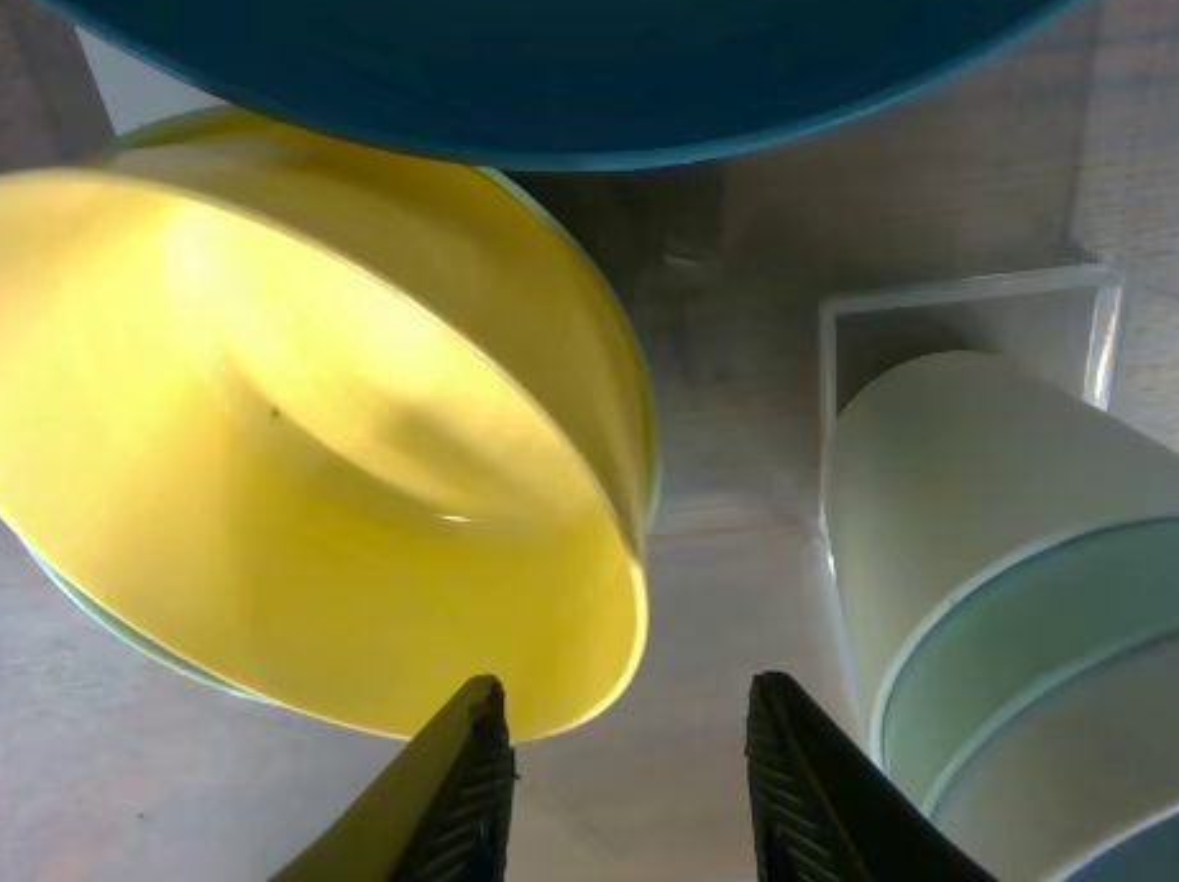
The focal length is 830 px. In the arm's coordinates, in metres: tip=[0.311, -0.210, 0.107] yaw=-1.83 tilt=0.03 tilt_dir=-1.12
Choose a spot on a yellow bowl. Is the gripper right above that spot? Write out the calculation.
Yellow bowl: at (272, 354)
Going straight down, the gripper lands at: (623, 359)
Offset right in the image ≈ -0.075 m
Offset up in the image ≈ 0.009 m
Image right, in the arm's axes = (cos(yaw), sin(yaw)) = (cos(-1.83), sin(-1.83)) = (-0.256, -0.967)
Image up, in the arm's axes = (-sin(yaw), cos(yaw)) = (0.967, -0.256)
Move = offset right × image right + offset up × image up = -0.075 × (-0.256, -0.967) + 0.009 × (0.967, -0.256) = (0.028, 0.070) m
Goal = tip + move = (0.311, -0.210) + (0.028, 0.070) = (0.339, -0.140) m
Distance to move = √(0.028² + 0.070²) = 0.075 m
Lined up (within 0.02 m)? 0.075 ≥ 0.02, so no
